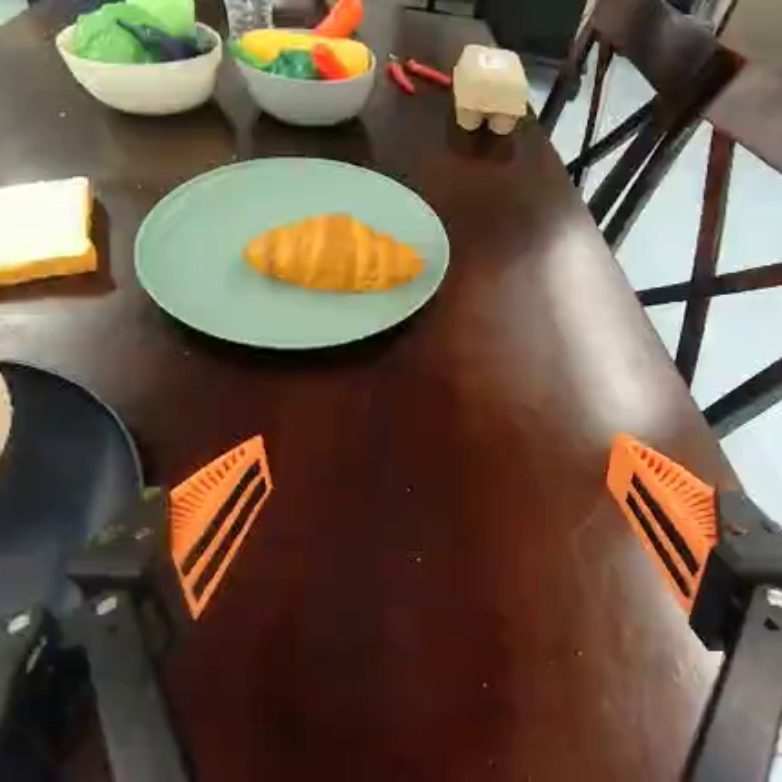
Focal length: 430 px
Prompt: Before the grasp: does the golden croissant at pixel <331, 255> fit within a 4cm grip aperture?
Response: No.

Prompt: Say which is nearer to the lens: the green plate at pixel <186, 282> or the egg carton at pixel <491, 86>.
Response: green plate

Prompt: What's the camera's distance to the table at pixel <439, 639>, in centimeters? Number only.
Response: 22.1

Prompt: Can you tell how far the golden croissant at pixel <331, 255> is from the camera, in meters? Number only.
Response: 0.339

